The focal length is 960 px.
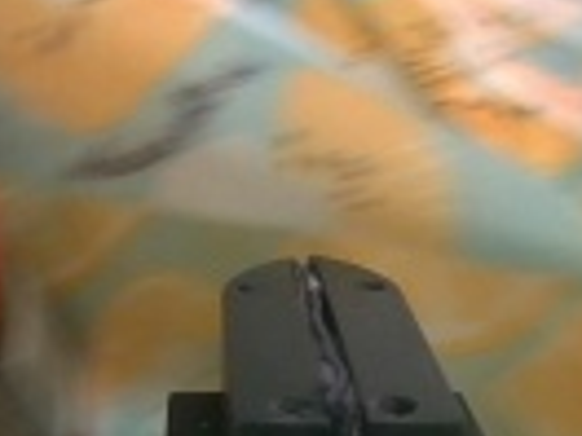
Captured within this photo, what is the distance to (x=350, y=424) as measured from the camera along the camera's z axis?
0.258 ft

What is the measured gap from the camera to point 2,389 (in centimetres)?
13.2

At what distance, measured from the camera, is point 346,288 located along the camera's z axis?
0.343ft

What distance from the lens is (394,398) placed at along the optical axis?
0.08 meters

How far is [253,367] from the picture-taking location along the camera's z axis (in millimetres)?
86

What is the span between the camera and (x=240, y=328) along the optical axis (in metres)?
0.09

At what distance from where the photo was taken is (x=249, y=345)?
0.09 meters
